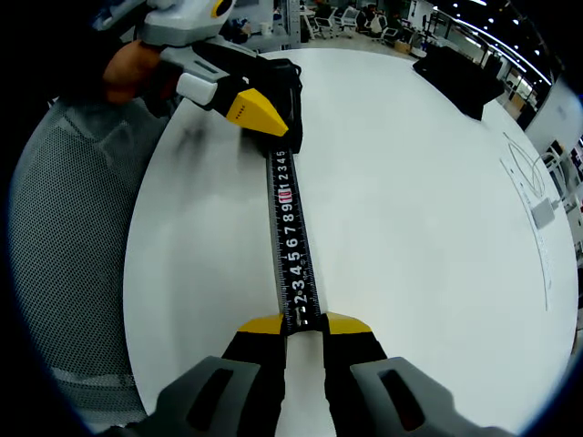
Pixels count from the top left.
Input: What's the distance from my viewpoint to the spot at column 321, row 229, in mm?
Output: The camera is 152mm from the spot at column 321, row 229.
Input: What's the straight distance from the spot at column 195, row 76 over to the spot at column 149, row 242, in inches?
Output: Just about 6.3in.
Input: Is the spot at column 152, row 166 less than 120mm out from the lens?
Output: nope
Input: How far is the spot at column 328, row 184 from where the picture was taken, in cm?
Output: Estimated at 16.9cm.
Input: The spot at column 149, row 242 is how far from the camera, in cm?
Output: The depth is 15.2cm.
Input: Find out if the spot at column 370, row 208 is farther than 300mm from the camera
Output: nope
